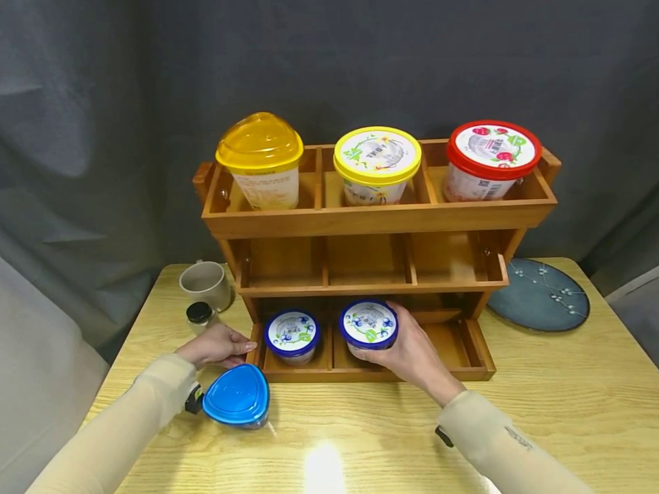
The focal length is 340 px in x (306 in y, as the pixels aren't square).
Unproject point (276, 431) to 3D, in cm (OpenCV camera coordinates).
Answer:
(-8.7, 33.5, 55.0)

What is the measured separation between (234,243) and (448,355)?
46.1 centimetres

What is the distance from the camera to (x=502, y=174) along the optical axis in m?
0.358

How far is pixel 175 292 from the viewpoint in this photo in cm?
77.4

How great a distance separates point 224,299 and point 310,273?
10.66 inches

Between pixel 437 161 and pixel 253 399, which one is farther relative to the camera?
pixel 253 399

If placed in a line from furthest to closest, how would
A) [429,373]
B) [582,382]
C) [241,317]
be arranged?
[241,317], [582,382], [429,373]

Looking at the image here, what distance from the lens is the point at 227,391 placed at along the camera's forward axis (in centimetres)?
49.3

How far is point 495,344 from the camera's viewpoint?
0.637 m

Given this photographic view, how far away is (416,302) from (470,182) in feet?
1.353

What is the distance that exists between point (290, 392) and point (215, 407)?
144mm

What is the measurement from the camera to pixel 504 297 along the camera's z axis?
2.364 feet

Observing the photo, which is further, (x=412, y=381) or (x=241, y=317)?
(x=241, y=317)

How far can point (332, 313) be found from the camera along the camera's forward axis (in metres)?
0.649

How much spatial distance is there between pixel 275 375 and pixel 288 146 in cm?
43.9

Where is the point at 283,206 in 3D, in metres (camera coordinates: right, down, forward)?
(-0.058, -0.056, 0.419)

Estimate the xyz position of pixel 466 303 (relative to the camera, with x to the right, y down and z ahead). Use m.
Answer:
(0.257, 0.118, 0.636)

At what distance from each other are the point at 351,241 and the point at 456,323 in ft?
0.965

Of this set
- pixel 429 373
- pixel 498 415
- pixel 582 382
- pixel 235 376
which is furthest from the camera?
pixel 582 382

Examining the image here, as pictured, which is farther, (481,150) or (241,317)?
(241,317)

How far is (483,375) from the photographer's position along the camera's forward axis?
0.567m

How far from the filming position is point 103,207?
1.682ft

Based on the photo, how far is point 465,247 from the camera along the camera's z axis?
544mm
